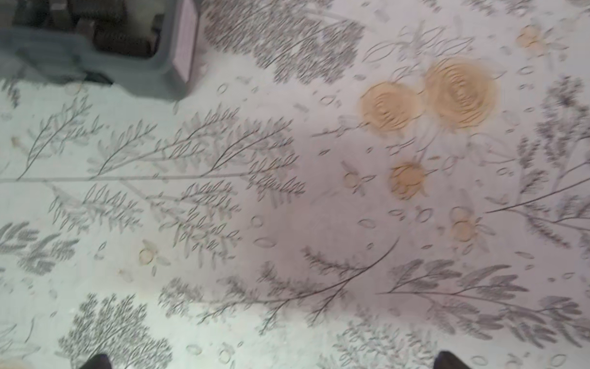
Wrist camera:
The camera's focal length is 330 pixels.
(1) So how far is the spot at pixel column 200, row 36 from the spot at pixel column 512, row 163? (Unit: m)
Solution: About 0.186 meters
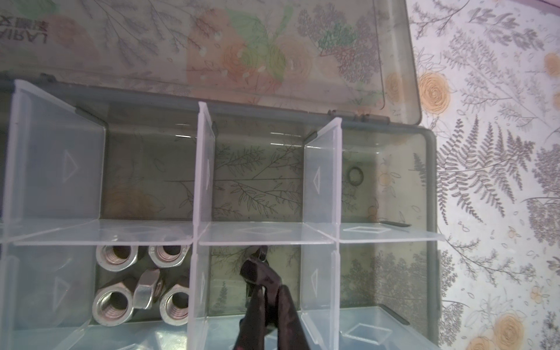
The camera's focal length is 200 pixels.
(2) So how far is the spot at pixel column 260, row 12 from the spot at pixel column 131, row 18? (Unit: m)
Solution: About 0.098 meters
